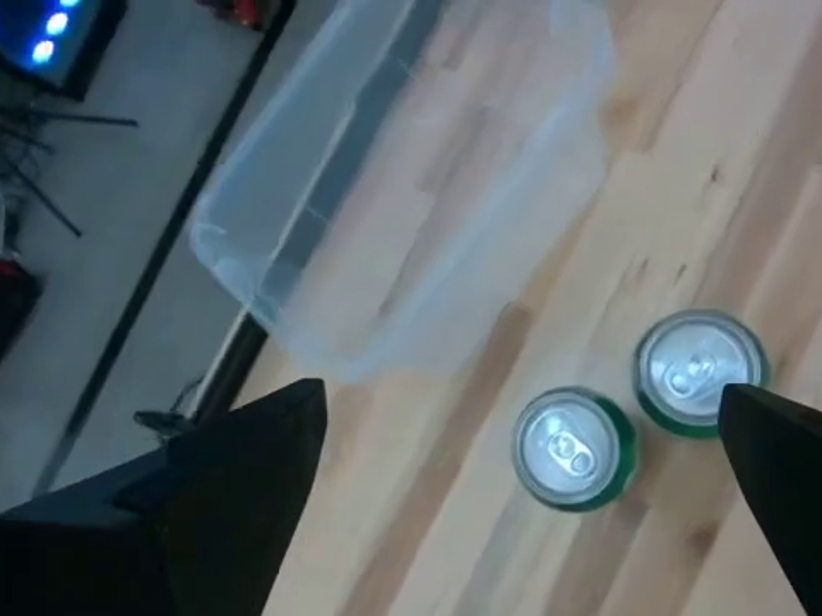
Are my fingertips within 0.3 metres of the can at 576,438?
Yes.
